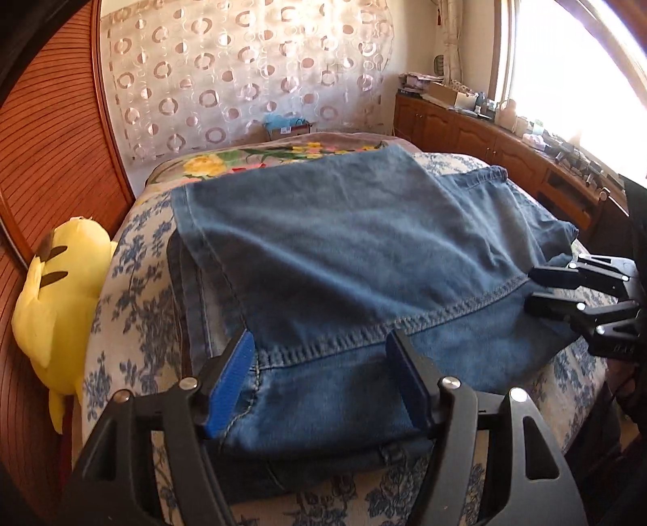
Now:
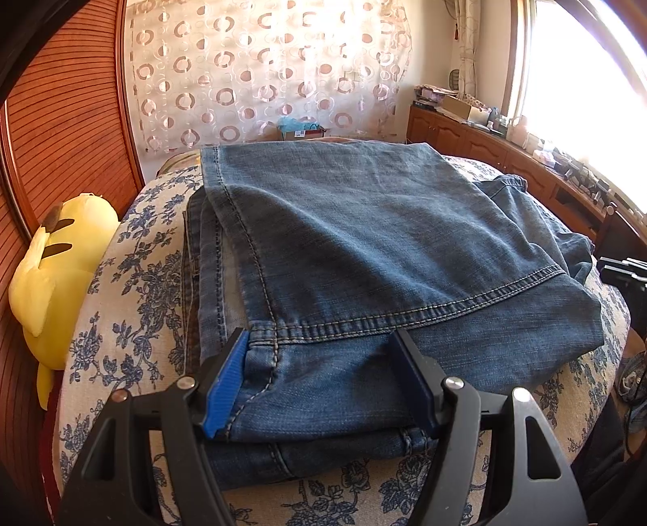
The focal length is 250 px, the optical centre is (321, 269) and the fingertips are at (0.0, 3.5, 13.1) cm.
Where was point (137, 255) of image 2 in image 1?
[132, 292]
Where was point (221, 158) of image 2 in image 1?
[191, 200]
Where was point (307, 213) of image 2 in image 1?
[276, 245]
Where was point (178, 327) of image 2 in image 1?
[178, 364]
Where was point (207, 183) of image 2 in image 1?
[180, 227]
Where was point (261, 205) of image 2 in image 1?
[233, 243]
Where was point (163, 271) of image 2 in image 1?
[158, 308]
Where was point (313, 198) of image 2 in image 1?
[281, 227]
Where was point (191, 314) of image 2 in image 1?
[183, 353]
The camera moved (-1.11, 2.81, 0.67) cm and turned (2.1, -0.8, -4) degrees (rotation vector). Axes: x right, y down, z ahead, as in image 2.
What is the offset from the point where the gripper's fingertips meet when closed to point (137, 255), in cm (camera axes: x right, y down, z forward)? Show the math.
Match in image 1: (132, 292)
Lens distortion: too large to triangulate
Estimated depth ≈ 18.1 cm
Right of the camera ≈ -16.7 cm
Down from the camera ≈ -1.2 cm
Offset = (right, down, depth) − fingertips = (-16.7, -1.2, 18.1) − (0.0, 3.5, 13.1) = (-16.7, -4.7, 5.0) cm
Between the fingers? no
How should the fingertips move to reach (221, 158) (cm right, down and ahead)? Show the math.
Match in image 1: (191, 200)
Lens distortion: too large to triangulate
Estimated depth ≈ 17.3 cm
Right of the camera ≈ -7.9 cm
Down from the camera ≈ -8.8 cm
Offset = (right, down, depth) − fingertips = (-7.9, -8.8, 17.3) − (0.0, 3.5, 13.1) = (-7.9, -12.3, 4.2) cm
Between the fingers? no
